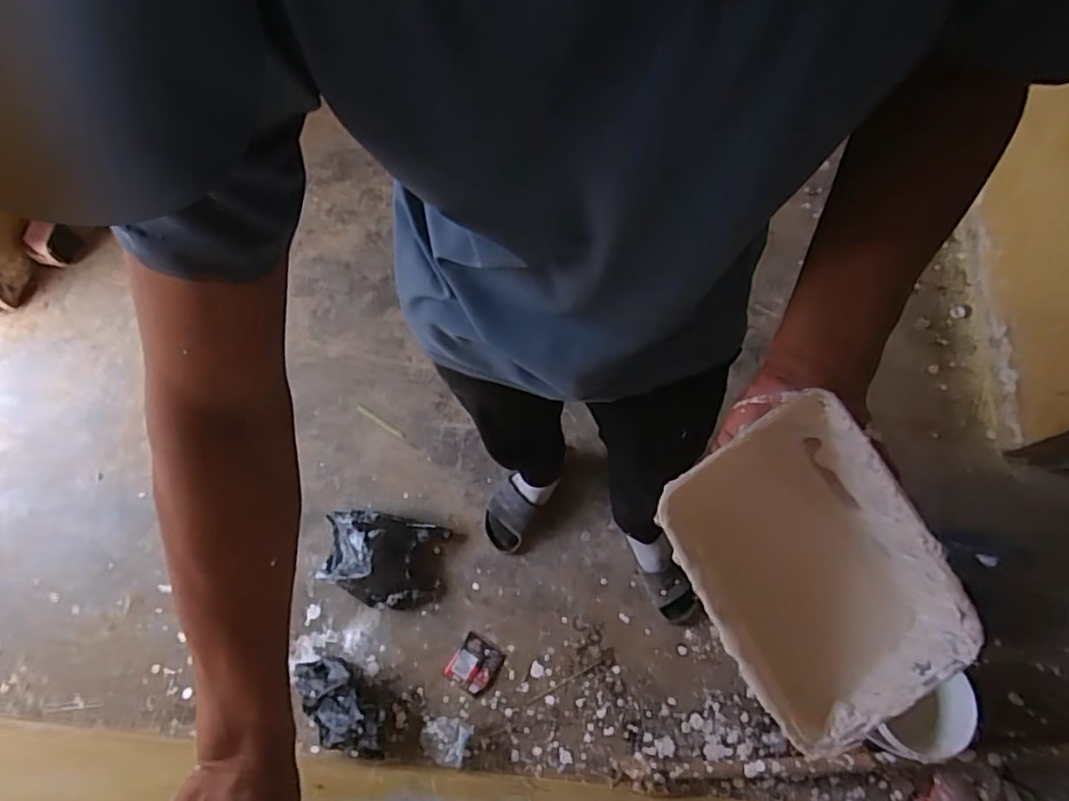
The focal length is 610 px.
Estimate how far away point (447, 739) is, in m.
1.137
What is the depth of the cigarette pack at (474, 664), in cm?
121.0
